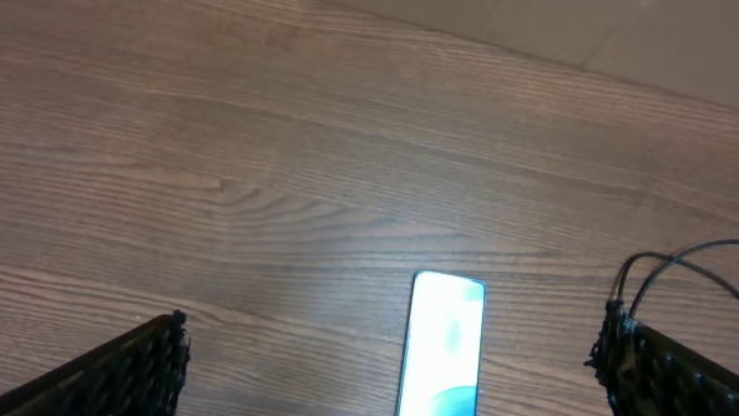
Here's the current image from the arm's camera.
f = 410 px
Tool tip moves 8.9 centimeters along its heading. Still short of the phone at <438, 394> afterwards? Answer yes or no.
Yes
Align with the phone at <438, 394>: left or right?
Should be right.
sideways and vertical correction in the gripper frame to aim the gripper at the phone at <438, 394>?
Shift 5.6 centimeters to the right and 26.7 centimeters down.
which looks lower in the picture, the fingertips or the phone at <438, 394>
The phone at <438, 394> is lower in the picture.
